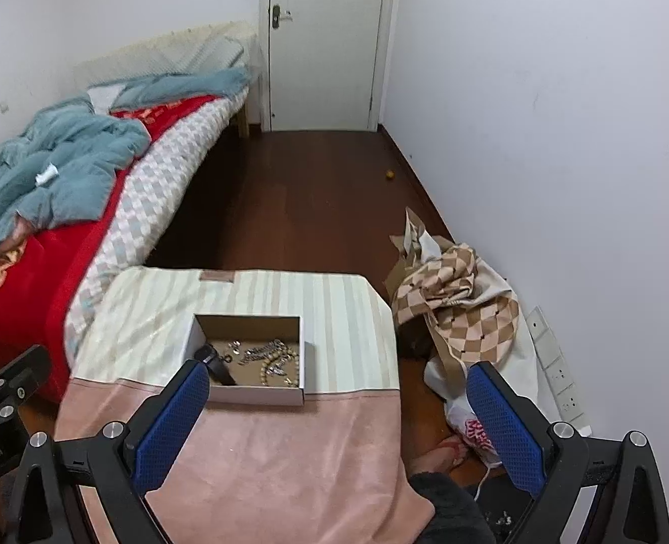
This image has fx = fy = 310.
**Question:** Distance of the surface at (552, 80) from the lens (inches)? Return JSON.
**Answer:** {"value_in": 22.4}

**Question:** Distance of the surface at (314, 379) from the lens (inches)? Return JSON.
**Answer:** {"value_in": 18.3}

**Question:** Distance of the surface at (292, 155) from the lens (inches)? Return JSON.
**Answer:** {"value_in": 76.7}

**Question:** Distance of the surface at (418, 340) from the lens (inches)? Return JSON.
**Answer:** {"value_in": 36.0}

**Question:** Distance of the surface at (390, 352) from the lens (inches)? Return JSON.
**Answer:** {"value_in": 19.8}

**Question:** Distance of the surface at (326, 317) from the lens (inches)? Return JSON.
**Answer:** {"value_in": 21.4}

